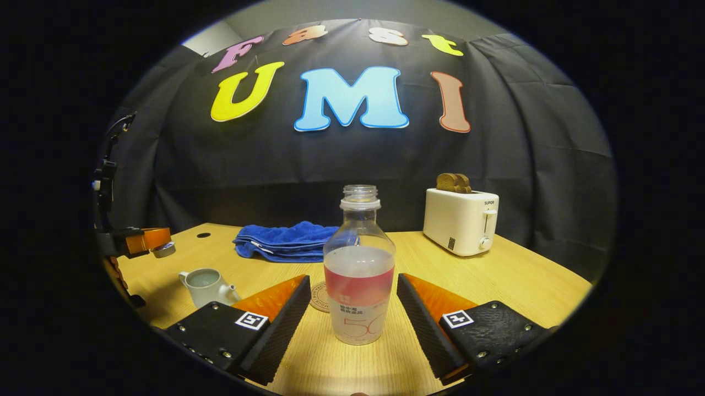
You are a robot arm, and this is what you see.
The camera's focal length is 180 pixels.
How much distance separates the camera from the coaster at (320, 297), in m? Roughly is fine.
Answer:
0.22
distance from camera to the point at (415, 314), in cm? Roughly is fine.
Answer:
9
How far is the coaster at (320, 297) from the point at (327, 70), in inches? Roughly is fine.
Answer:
29
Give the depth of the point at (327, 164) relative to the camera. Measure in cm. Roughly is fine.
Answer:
52
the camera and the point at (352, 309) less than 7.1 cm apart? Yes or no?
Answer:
No.
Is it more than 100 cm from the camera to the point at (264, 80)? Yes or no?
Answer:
No.
